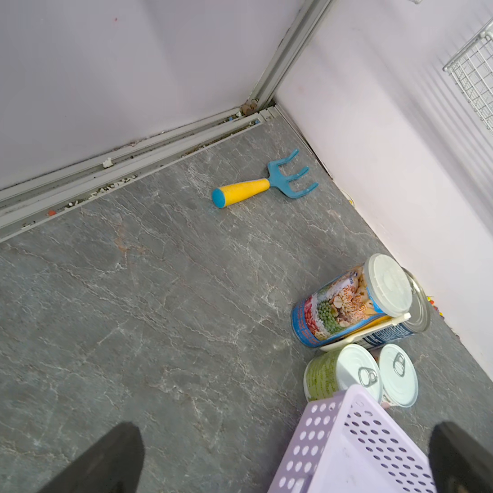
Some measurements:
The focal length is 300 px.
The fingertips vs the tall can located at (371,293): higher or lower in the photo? Lower.
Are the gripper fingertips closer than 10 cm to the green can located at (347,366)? No.
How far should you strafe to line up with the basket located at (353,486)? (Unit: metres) Right by 0.085 m.
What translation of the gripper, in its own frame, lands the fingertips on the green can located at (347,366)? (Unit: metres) Right by 0.081 m, down by 0.178 m, forward by 0.213 m.
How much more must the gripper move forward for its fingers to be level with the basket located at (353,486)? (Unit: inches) Approximately 5.7 in.
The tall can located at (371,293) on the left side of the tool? No.
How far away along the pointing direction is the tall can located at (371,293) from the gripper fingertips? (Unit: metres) Approximately 0.205 m.
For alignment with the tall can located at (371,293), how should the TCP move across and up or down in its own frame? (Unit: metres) Right by 0.094 m, down by 0.077 m.
